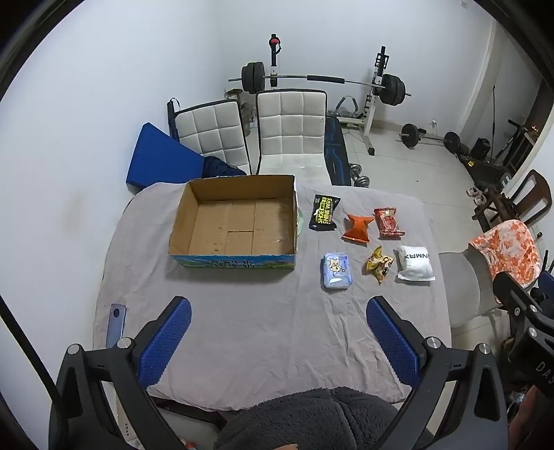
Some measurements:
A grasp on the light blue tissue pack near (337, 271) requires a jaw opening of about 8.0 centimeters.
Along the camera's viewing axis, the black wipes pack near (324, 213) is 65.2 centimeters out.
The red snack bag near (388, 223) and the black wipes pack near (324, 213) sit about 21.7 centimeters from each other.
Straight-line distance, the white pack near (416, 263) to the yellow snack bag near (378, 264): 12.2 centimeters.
